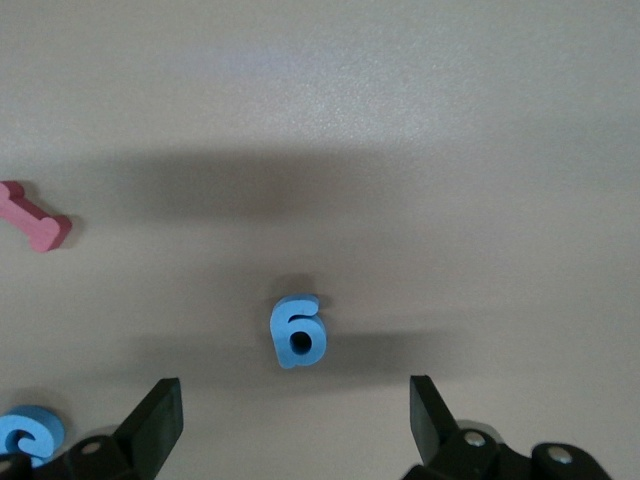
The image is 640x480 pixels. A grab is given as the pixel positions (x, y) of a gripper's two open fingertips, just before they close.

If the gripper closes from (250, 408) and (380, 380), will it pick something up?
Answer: No

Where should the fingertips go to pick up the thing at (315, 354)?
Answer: [[250, 338], [347, 316]]

